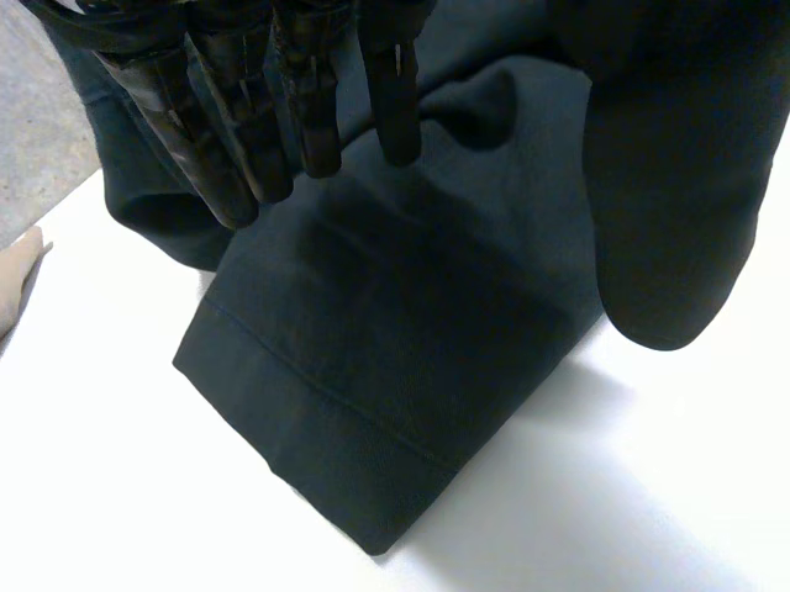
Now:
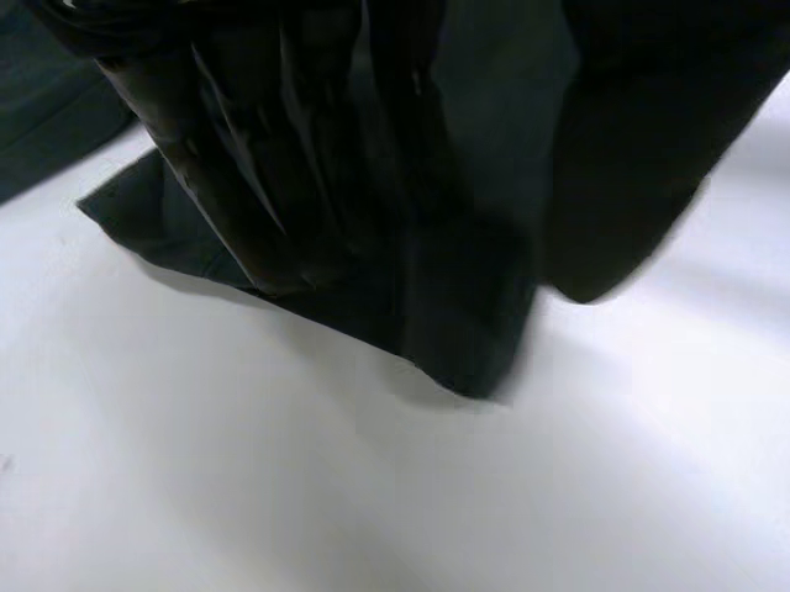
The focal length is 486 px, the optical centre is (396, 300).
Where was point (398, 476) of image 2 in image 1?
out of view
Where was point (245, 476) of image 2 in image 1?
out of view
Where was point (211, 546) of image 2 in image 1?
out of view
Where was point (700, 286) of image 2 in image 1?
out of view
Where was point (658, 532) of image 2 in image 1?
out of view
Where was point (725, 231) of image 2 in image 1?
out of view
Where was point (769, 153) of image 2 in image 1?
out of view
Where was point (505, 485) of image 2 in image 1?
out of view
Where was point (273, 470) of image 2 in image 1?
out of view
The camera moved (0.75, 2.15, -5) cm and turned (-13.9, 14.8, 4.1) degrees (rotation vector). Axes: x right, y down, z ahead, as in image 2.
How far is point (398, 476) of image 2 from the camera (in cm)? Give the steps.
Match in image 1: out of view, so can't triangulate
Depth by eye ≈ 19.1 cm
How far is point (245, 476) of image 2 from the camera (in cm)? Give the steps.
Match in image 1: out of view, so can't triangulate
Depth by eye ≈ 19.7 cm
